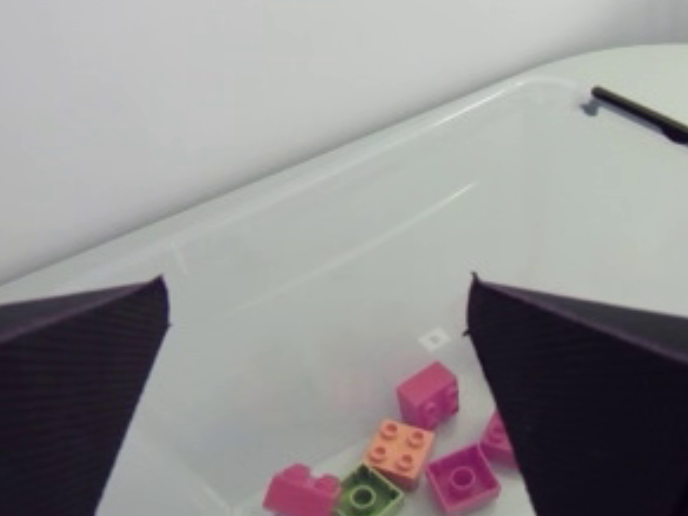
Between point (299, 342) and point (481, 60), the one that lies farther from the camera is point (481, 60).
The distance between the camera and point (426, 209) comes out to 257 millimeters.
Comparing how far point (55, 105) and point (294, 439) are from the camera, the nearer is point (294, 439).
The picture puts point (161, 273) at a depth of 202 millimeters.
